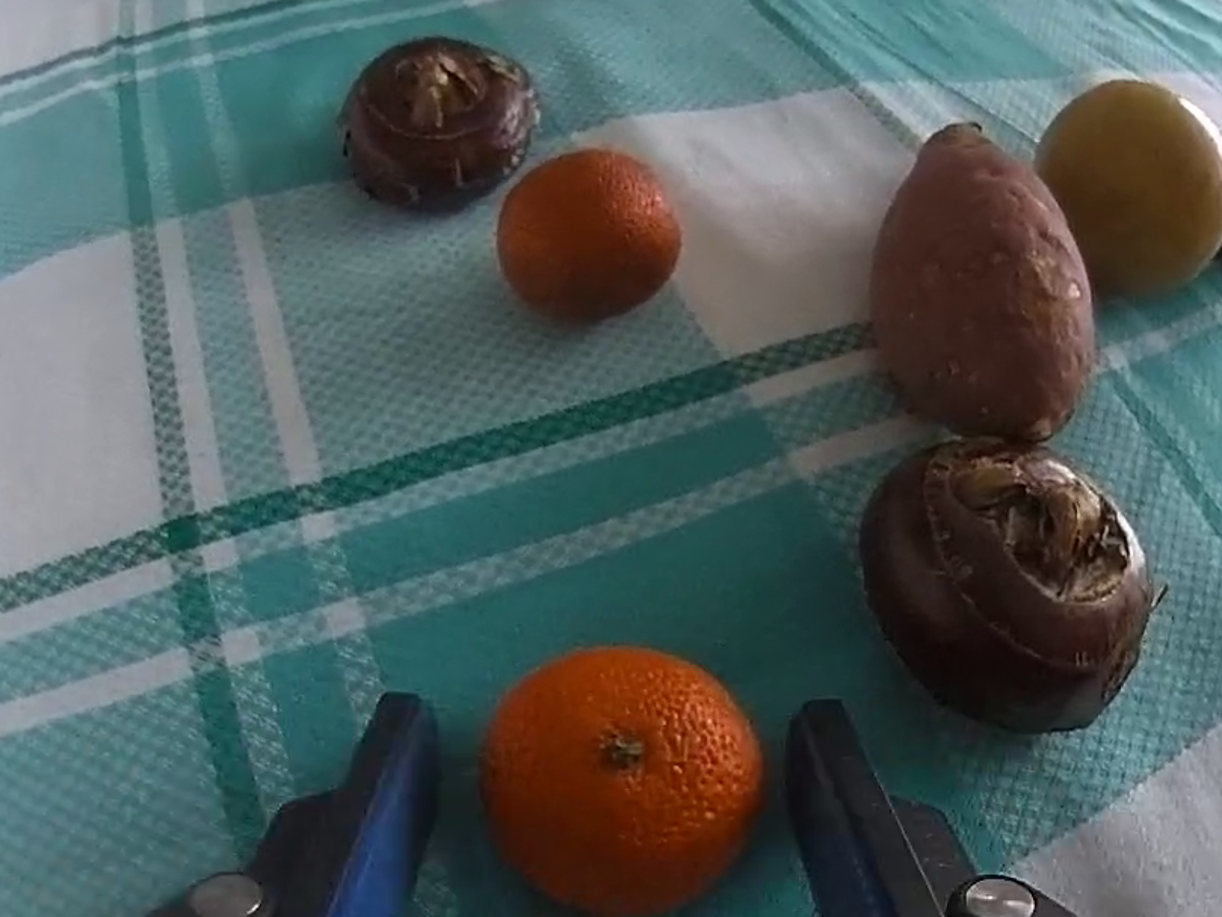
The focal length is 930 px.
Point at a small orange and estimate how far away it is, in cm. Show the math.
Pixel: (621, 765)
Edge pixels: (488, 729), (750, 830)
Span in pixels = sqrt((750 - 488)^2 + (830 - 729)^2) = 281 px
Physical span: about 3.3 cm
Depth = focal length * physical span / span in pixels = 930 * 3.3 / 281 = 10.9 cm
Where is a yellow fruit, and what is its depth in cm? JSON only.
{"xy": [1133, 165], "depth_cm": 16.3}
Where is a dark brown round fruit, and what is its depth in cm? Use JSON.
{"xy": [1008, 580], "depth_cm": 11.5}
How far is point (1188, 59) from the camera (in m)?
0.280
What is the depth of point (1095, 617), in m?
0.113
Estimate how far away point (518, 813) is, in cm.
10.2
